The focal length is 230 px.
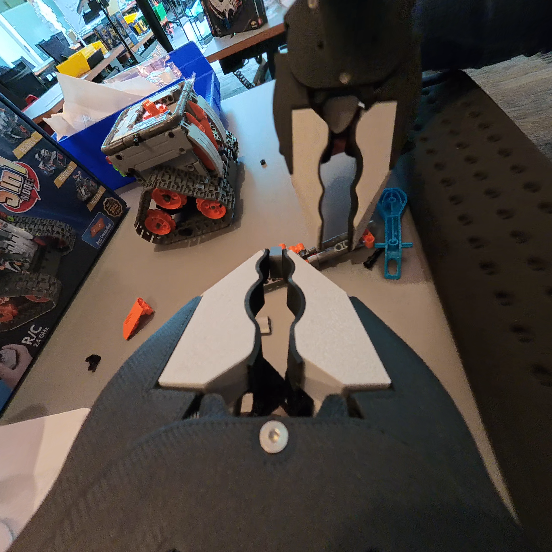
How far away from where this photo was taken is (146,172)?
0.263 meters

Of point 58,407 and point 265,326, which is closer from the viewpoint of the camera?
point 265,326

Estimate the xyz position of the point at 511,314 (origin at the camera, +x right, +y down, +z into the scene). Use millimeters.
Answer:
(136, 22, 134)

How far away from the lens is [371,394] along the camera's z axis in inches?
2.40

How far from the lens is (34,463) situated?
20.3 cm

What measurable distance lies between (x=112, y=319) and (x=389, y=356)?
30.2 cm

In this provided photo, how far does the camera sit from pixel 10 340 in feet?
0.843

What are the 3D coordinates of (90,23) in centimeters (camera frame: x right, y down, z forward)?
(-166.4, -227.2, 208.3)

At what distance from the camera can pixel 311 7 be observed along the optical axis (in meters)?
0.136

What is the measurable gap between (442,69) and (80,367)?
0.498m

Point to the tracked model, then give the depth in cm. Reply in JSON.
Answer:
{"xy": [182, 167], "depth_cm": 26.1}

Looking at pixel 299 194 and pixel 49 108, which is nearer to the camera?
pixel 299 194

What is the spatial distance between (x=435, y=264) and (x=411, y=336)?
0.189 feet

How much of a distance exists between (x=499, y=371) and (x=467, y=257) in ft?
0.240

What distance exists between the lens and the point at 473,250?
0.160 meters

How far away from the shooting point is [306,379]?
2.73 inches

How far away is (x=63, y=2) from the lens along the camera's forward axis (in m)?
3.084

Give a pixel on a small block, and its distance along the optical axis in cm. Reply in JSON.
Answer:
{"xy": [276, 257], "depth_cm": 13.3}

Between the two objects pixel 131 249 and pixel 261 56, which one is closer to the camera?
pixel 131 249
